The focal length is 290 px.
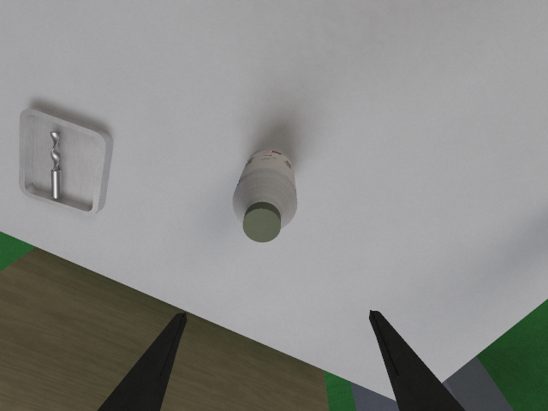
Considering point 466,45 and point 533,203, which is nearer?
point 466,45

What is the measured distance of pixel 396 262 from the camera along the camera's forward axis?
0.40m

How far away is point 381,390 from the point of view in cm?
51.3

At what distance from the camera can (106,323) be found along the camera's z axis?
0.63 metres

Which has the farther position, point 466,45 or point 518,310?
point 518,310

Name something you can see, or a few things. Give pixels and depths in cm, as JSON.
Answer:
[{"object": "tray", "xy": [74, 163], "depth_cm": 35.3}, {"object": "bottle", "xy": [265, 194], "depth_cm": 24.0}]

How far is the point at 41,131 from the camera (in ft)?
1.11

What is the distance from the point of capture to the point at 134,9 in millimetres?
289

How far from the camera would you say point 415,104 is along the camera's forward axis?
1.042ft

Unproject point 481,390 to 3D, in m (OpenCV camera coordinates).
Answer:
(0.886, 0.787, 1.240)

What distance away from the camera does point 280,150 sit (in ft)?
1.12

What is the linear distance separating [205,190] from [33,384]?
46.1 centimetres

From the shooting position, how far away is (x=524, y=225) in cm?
37.4

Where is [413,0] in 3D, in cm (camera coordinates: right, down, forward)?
(13.4, -19.7, 27.9)

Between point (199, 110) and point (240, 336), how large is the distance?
2.121ft

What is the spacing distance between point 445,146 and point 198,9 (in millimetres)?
305

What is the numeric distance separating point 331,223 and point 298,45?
0.693 ft
